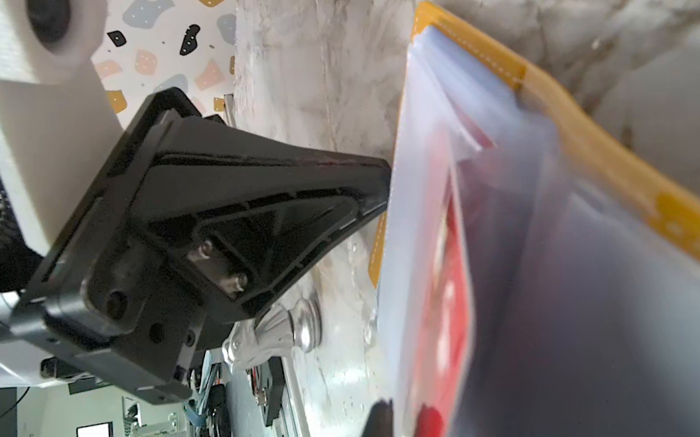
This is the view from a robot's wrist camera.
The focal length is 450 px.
**Question:** Which lies at a shorter distance from the camera: pixel (250, 95) or pixel (310, 35)?
**Answer:** pixel (310, 35)

**Question:** So how far away from us is pixel (144, 191) in this picture? Use mm.
**Answer:** about 153 mm

**Question:** What is the depth value of pixel (198, 236)? Use mm.
**Answer:** about 156 mm

**Question:** which one is more distant pixel (624, 100) or pixel (159, 270)
**Answer:** pixel (159, 270)

**Question:** Could you estimate how far pixel (204, 143) is from the camera? Use mm.
**Answer:** about 163 mm

**Question:** how far between pixel (250, 95) and pixel (204, 143)
Use mm.
**Answer:** about 304 mm

**Question:** Can you measure pixel (159, 270) to pixel (144, 191)? Use mm.
**Answer:** about 26 mm

